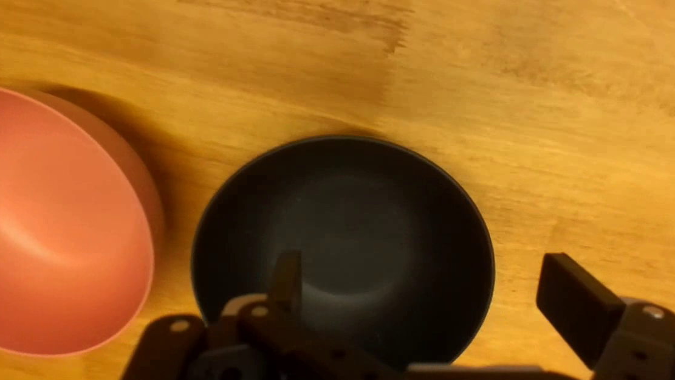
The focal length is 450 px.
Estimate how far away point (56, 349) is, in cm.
29.5
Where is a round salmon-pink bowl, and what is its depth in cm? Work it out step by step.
Pixel: (55, 205)
Opposite edges: (54, 96), (54, 355)
Size in pixels = 355 - 96 = 259 px
Real size ≈ 16.7 cm
Depth = focal length · real size / size in pixels = 450 · 16.7 / 259 = 29.0 cm
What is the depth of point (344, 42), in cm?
26.8
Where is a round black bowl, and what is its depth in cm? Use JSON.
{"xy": [344, 198], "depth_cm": 30.1}
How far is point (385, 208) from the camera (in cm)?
30.3
